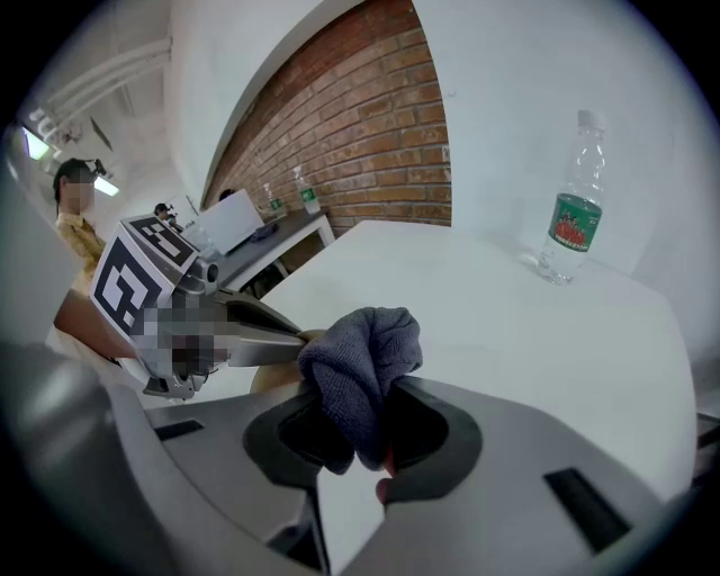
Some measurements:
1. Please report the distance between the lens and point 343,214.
0.773 m
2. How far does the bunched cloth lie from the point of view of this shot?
0.083 m
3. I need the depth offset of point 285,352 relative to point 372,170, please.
-0.389 m
